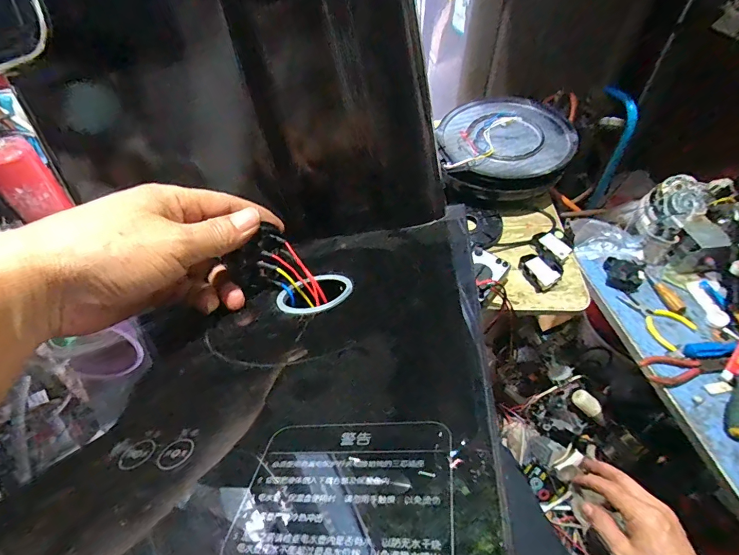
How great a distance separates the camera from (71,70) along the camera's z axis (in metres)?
0.922

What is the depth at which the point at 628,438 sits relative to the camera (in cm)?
89.4

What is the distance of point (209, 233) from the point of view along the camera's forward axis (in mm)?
249

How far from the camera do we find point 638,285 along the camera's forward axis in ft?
2.506

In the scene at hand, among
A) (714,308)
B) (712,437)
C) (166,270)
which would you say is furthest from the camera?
(714,308)

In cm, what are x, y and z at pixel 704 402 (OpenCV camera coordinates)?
(52.5, 19.5, 63.3)

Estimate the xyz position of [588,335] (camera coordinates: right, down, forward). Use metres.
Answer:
(0.570, 0.151, 1.053)

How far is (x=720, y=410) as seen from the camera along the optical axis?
0.627 m

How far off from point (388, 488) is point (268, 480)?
4.6cm

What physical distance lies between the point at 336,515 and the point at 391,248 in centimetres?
22.3

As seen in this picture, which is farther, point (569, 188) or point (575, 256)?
point (569, 188)

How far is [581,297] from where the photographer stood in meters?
0.745

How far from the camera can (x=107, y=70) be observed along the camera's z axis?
931mm

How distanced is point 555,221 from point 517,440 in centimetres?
55.1

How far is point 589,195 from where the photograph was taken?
1.183 meters

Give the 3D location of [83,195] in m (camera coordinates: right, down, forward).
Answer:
(-0.740, -0.211, 1.045)

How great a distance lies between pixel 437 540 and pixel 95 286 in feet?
0.638

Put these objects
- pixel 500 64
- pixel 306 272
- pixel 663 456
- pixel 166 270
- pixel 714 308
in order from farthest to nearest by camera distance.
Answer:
1. pixel 500 64
2. pixel 663 456
3. pixel 714 308
4. pixel 306 272
5. pixel 166 270

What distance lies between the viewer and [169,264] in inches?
8.83

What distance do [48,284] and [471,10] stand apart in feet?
3.659

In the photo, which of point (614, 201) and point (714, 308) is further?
point (614, 201)
